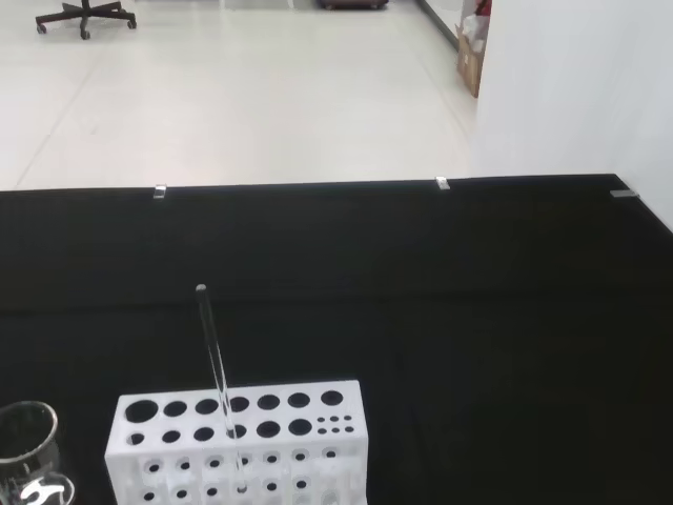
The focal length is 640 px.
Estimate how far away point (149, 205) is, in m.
1.075
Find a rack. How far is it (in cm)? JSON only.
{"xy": [239, 443], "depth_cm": 56.3}
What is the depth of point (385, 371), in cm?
76.5
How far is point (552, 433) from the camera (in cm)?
69.6
